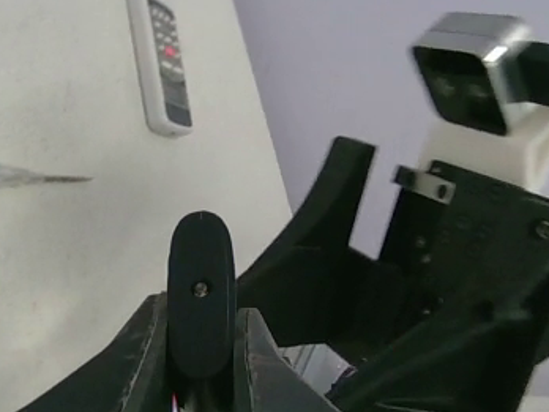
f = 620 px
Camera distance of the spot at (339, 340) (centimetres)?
29.2 centimetres

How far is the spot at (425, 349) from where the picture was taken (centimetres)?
20.3 centimetres

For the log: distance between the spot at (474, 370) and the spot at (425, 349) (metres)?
0.022 metres

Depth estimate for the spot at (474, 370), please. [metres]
0.211 metres

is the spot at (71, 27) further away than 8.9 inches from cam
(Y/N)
Y

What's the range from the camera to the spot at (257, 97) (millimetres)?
747 millimetres

